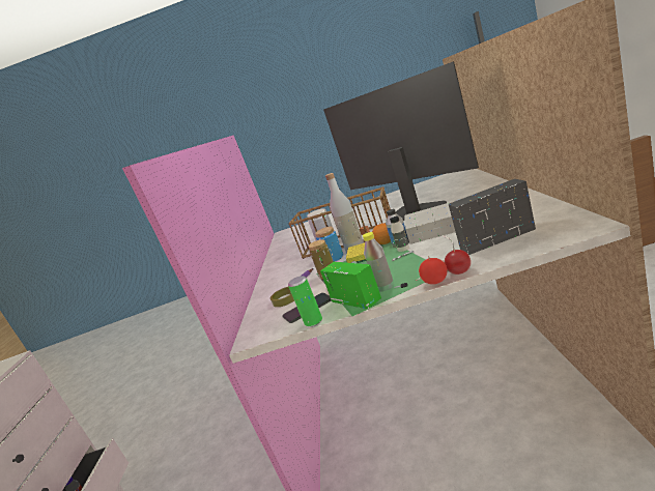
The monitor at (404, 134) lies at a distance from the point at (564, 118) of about 0.6 meters.
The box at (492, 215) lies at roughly 1.2 meters from the camera.
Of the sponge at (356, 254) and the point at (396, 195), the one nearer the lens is the sponge at (356, 254).
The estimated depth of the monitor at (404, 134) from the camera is 1.6 meters.
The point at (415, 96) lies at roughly 1.5 meters from the camera.
